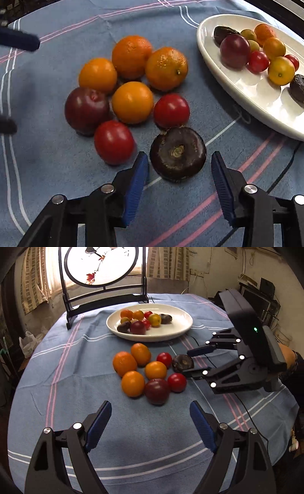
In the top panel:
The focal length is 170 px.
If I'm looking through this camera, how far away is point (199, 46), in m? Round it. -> 0.17 m
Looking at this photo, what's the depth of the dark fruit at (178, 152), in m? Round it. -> 0.12 m
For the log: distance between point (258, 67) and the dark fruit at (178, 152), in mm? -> 154 mm
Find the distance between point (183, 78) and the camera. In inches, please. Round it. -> 6 in
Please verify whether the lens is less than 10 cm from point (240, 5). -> No
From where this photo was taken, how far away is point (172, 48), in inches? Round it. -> 6 in
